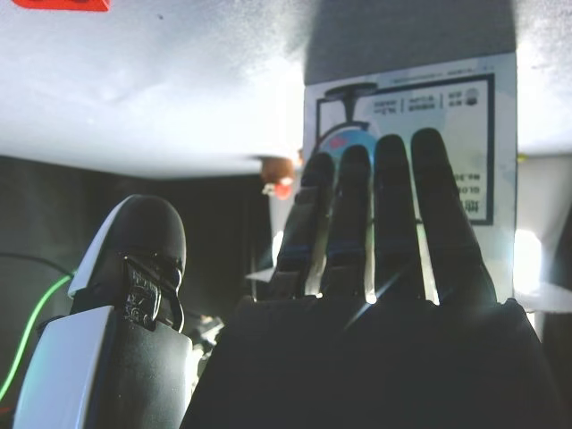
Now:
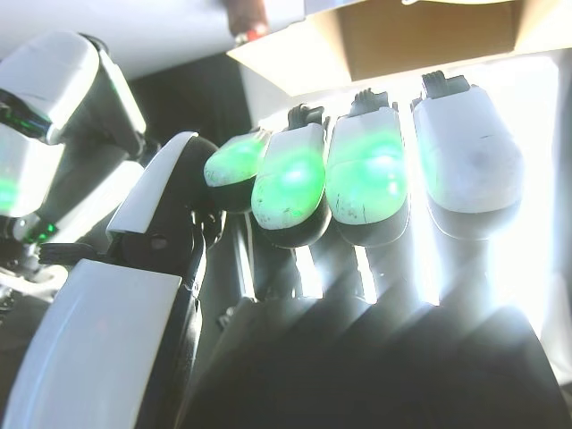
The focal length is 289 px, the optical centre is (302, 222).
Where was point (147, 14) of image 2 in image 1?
[250, 146]
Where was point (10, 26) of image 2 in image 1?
[140, 141]
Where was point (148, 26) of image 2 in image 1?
[249, 150]
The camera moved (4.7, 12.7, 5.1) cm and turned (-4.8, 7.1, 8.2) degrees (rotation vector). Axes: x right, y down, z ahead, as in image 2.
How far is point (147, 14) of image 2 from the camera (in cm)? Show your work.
In image 1: (250, 146)
Lens distortion: small
Without the rotation = (250, 146) rotated by (4.8, -7.1, -8.2) degrees = (197, 128)
Parallax in y = 128 - 14 = 114 px
Pixels from centre = 128 - 222 = -94 px
Depth = (focal length · move down - pixels from centre · move ahead) / parallax = (289 · 12.7 - (-94) · 5.1) / 114 = (3670.3 - (-479.4)) / 114 = 4149.7 / 114 = 36.4 cm
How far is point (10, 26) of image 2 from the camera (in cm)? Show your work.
In image 1: (140, 141)
Lens distortion: too large to triangulate
Estimated depth ≈ 34.5 cm
